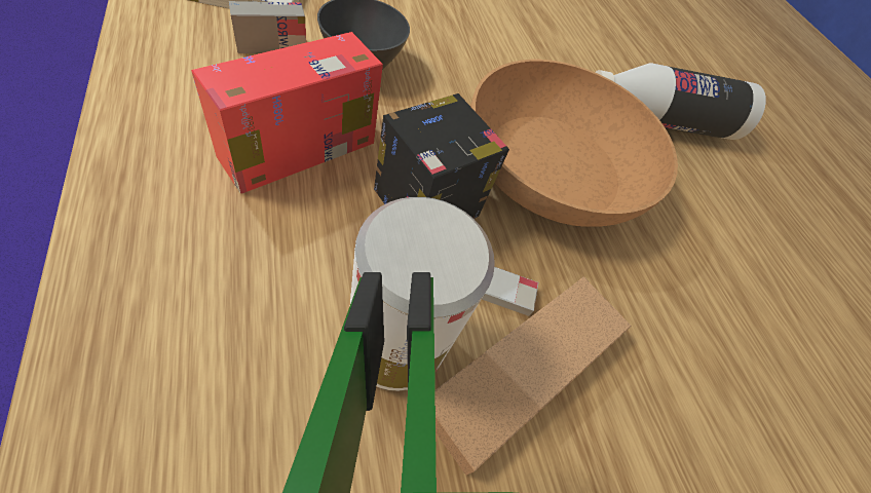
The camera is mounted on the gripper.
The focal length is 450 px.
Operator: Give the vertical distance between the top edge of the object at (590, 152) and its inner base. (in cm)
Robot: 4.6 cm
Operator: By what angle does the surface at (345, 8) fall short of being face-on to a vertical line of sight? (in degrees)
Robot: 70 deg
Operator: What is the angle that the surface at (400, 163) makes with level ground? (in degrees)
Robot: 90 deg
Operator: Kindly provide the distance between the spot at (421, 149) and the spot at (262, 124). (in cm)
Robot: 11.2 cm
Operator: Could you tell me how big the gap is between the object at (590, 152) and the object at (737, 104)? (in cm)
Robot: 0.9 cm
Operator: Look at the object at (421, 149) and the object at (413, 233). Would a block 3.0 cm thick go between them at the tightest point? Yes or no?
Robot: Yes
